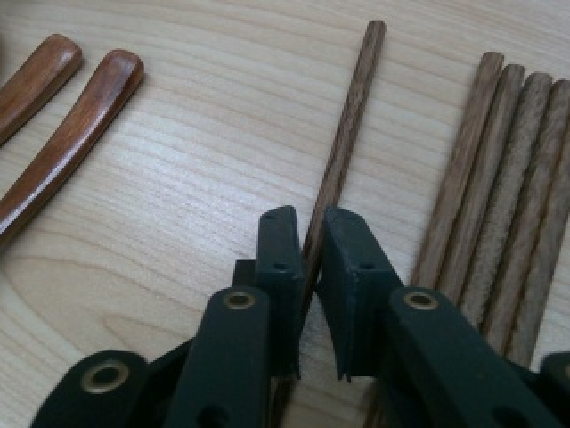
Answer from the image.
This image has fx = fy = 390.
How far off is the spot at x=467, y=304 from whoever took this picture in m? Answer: 0.102 m
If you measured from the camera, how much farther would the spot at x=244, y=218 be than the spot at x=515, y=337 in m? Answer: 0.020 m
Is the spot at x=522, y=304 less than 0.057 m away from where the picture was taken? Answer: nope
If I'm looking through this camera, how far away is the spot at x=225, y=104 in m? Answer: 0.135 m
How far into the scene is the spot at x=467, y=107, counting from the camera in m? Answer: 0.125 m
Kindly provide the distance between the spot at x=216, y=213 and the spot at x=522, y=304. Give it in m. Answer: 0.089 m
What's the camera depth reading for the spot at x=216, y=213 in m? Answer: 0.121 m
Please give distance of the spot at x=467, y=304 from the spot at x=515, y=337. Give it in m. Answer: 0.014 m
